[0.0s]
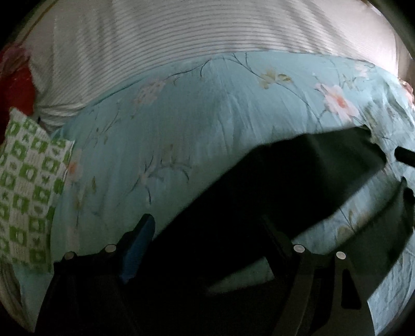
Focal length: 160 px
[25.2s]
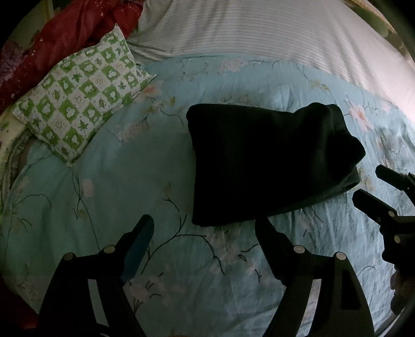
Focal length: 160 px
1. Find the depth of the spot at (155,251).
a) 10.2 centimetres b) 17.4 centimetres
b) 17.4 centimetres
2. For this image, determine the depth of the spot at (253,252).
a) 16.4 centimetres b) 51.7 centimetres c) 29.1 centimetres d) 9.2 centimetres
a) 16.4 centimetres
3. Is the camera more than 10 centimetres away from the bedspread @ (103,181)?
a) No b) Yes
b) Yes
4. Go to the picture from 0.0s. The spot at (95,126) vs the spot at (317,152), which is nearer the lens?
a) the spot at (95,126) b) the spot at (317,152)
b) the spot at (317,152)
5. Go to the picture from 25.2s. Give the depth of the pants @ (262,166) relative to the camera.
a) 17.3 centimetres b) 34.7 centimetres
a) 17.3 centimetres
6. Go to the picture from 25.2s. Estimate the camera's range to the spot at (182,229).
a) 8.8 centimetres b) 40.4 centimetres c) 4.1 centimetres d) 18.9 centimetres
d) 18.9 centimetres
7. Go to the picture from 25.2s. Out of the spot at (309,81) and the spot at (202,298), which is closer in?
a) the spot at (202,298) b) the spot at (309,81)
a) the spot at (202,298)
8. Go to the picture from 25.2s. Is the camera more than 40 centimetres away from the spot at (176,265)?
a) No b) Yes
a) No
